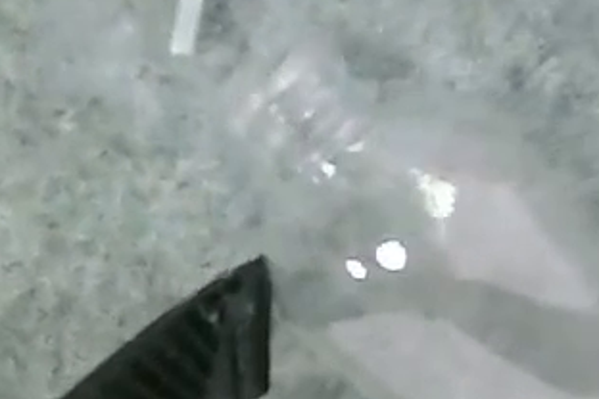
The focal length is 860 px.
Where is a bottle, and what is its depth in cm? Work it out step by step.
Location: (442, 271)
Endpoints: (363, 390), (557, 180)
Size in the image = sqrt((557 - 363)**2 + (390 - 180)**2) = 286 px
Actual size ~ 5.2 cm
Distance from the camera = focal length * actual size / size in the image = 860 * 5.2 / 286 = 15.6 cm
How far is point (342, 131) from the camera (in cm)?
14.7
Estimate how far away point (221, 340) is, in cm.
11.7
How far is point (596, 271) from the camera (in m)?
0.16
